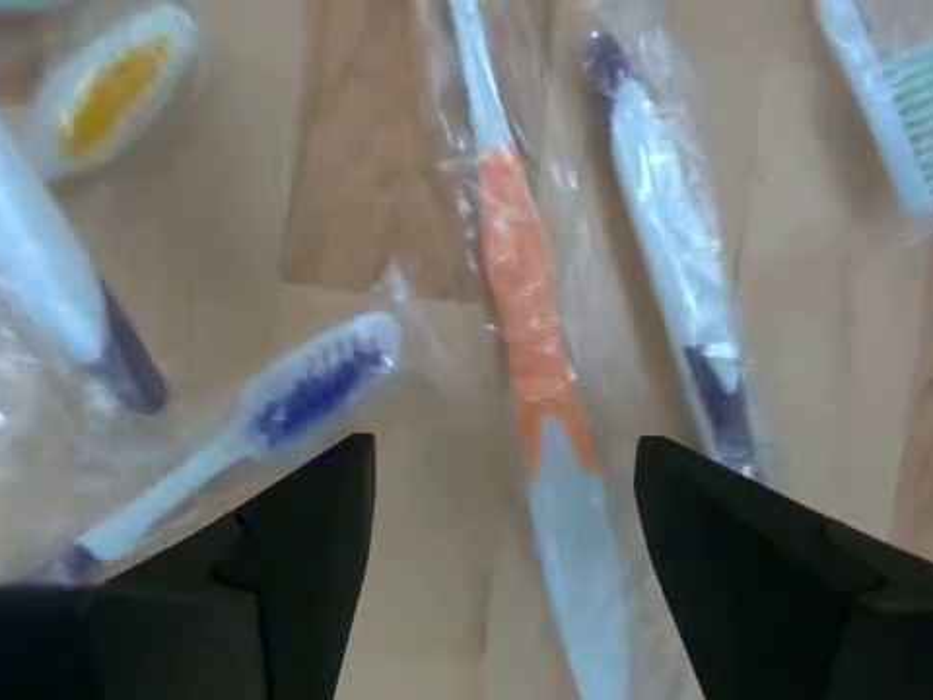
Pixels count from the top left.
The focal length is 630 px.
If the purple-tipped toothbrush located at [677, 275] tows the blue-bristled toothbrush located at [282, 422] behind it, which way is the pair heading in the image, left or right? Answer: right
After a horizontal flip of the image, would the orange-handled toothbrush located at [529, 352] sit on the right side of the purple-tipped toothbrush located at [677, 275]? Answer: yes
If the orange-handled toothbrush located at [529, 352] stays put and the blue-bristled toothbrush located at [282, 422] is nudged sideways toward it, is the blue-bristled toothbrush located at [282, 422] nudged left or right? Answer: right
